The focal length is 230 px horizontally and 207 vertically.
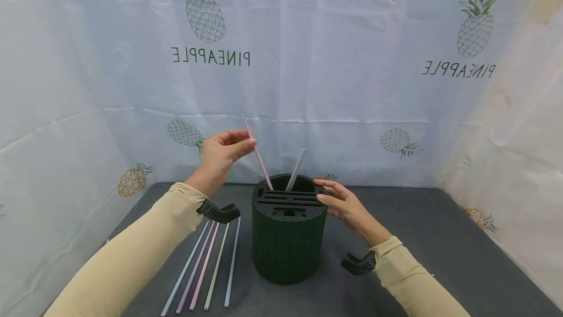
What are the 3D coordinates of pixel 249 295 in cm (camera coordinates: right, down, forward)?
(-6.5, 31.0, 48.1)

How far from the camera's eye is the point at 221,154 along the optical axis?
1.273ft

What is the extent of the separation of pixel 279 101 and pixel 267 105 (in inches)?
1.81

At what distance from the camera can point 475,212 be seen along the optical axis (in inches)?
26.22

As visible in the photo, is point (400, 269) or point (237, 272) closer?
point (400, 269)

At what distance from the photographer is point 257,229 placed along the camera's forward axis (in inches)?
19.15

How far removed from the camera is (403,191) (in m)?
0.793

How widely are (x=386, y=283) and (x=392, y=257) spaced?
4.7cm

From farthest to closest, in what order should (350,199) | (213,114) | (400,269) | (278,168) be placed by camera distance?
(278,168) → (213,114) → (350,199) → (400,269)

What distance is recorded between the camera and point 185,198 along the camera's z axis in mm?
342

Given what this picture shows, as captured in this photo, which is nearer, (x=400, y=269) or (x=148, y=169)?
(x=400, y=269)

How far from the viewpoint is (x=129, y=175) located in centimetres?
76.4

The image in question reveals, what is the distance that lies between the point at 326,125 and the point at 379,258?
381 millimetres

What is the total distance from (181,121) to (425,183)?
0.819 m

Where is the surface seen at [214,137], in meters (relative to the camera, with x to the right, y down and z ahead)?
(-0.119, -0.043, 0.413)

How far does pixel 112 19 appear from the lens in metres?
0.507

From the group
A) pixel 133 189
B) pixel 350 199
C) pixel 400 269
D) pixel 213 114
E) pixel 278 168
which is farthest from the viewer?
pixel 133 189

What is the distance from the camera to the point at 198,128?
0.643m

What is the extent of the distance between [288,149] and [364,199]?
0.330 m

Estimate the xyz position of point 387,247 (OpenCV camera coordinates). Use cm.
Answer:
(17.4, 16.1, 37.5)

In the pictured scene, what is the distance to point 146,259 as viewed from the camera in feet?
0.994

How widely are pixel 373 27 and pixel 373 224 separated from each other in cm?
46.9

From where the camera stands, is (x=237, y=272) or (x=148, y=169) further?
(x=148, y=169)
